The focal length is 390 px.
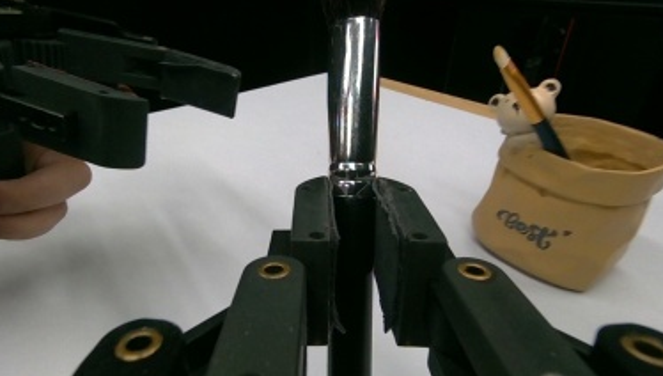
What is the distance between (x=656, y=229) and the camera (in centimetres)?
26.7

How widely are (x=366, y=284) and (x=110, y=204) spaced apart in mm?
279

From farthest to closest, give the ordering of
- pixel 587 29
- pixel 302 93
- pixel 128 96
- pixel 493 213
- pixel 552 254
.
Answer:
1. pixel 587 29
2. pixel 302 93
3. pixel 493 213
4. pixel 552 254
5. pixel 128 96

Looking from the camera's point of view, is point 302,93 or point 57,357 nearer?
point 57,357

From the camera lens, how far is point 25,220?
182 mm

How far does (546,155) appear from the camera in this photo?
0.644 feet

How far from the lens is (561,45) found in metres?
1.771

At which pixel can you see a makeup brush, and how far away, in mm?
[351, 117], 87 mm

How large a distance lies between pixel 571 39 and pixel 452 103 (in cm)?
154.8

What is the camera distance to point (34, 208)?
0.180 m

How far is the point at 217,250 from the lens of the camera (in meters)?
0.252

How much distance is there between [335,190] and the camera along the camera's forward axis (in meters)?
0.088

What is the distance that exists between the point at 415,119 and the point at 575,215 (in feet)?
0.923

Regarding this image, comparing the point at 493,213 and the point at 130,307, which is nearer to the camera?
the point at 130,307

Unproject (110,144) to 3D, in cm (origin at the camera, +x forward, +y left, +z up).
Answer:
(11.5, 6.8, 1.3)

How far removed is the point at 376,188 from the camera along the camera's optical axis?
8.9cm

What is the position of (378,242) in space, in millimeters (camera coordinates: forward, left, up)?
(87, -11, -12)

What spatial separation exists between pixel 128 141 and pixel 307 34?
1387 mm
